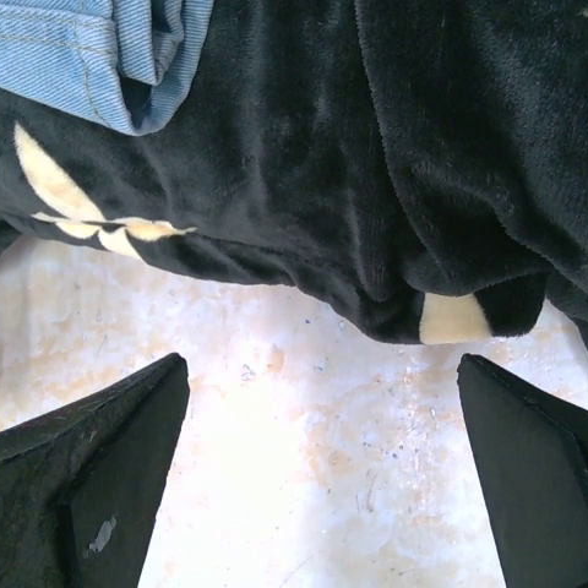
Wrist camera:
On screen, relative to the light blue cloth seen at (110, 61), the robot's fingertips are lower.
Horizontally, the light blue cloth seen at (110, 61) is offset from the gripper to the left.
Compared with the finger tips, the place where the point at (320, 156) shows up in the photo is higher.
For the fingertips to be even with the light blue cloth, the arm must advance 8 cm.
